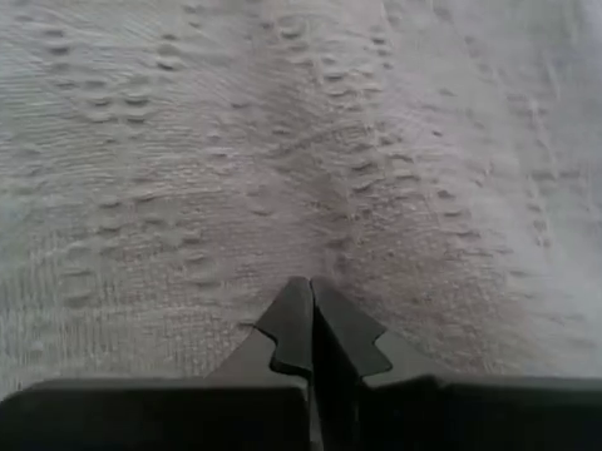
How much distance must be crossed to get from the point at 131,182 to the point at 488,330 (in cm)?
12.0

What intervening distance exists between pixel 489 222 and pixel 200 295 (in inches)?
3.96

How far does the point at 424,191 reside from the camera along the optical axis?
0.460ft

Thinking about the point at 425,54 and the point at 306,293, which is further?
the point at 425,54

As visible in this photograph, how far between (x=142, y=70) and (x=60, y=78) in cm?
2.5

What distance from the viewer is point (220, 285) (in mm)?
118

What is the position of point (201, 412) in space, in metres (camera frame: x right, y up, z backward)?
(-0.008, -0.016, -0.033)

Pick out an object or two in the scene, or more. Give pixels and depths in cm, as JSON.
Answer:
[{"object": "cloth", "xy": [174, 163], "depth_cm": 12.5}]

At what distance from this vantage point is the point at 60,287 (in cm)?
10.7

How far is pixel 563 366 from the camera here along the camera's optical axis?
0.133m

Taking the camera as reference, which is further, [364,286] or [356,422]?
[364,286]

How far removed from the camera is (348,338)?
71 mm

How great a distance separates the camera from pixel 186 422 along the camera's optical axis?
3.3cm

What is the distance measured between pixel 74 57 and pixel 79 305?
80 mm

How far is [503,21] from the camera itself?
6.85 inches

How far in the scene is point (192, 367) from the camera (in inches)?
4.29

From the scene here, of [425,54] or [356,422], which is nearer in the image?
[356,422]

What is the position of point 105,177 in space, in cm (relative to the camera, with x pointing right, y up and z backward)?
(-5.9, 1.5, -11.8)
